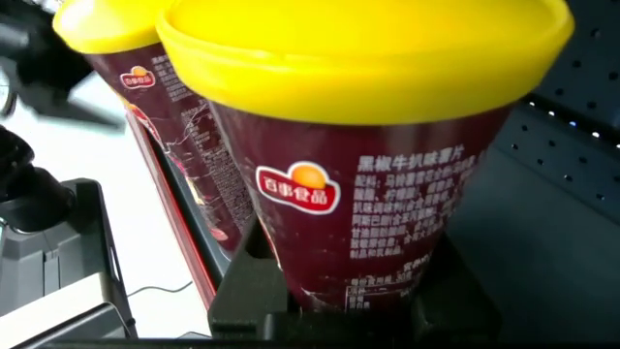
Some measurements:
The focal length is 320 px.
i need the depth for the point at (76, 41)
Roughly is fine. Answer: 12 centimetres from the camera.
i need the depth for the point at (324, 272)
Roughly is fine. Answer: 7 centimetres from the camera.
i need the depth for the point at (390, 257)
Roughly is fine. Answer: 6 centimetres from the camera.
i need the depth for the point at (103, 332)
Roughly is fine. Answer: 41 centimetres from the camera.
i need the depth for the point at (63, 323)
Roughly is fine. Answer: 40 centimetres from the camera.
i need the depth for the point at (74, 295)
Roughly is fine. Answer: 42 centimetres from the camera.
